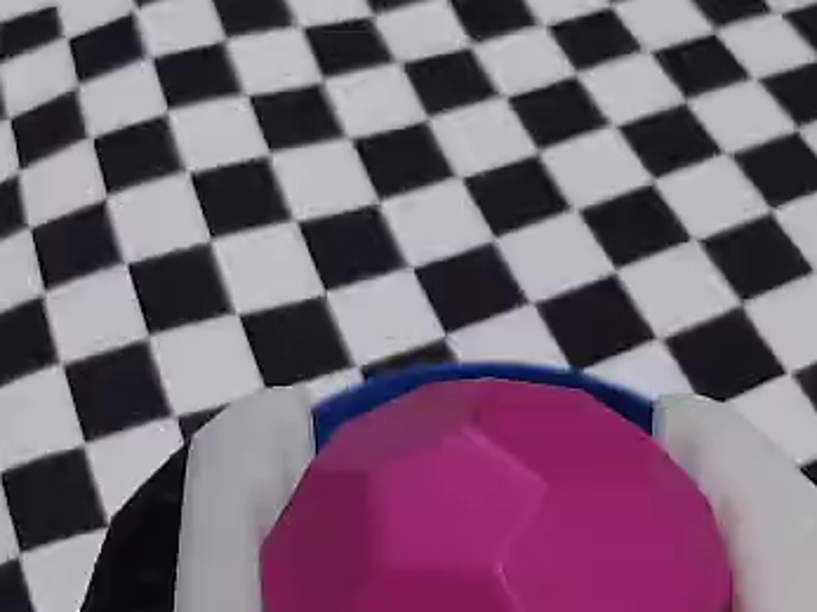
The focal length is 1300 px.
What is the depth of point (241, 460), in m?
0.096
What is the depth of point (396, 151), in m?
0.304
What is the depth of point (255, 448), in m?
0.098
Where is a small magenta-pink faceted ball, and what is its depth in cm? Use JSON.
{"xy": [497, 570], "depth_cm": 7.6}
